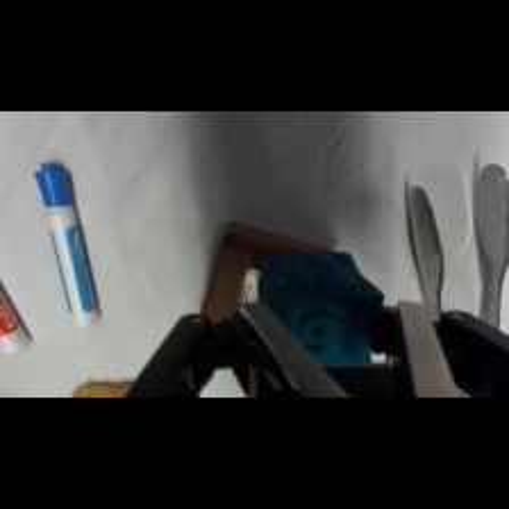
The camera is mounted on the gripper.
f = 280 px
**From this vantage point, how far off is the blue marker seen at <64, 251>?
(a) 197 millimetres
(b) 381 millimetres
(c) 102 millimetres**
a

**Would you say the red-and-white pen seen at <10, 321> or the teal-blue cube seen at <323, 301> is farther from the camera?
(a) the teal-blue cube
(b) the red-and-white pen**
b

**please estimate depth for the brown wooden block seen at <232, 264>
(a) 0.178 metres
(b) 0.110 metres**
a

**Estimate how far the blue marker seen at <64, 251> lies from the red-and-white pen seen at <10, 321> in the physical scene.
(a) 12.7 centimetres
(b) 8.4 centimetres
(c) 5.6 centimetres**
b

